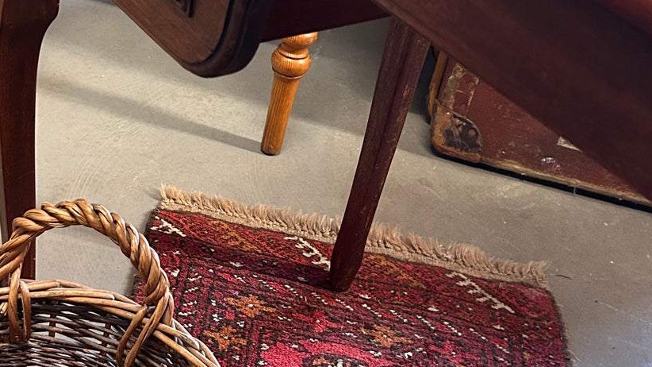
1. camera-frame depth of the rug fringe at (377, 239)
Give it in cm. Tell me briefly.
The rug fringe at (377, 239) sits 181.2 cm from the camera.
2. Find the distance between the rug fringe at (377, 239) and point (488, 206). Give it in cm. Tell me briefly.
The rug fringe at (377, 239) and point (488, 206) are 21.0 cm apart.
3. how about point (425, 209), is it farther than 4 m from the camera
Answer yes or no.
no
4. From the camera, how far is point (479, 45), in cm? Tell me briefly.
Measured from the camera, point (479, 45) is 83.7 cm away.
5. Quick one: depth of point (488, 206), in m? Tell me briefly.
The camera is separated from point (488, 206) by 1.933 m.
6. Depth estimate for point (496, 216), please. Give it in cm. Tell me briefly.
Point (496, 216) sits 191.3 cm from the camera.
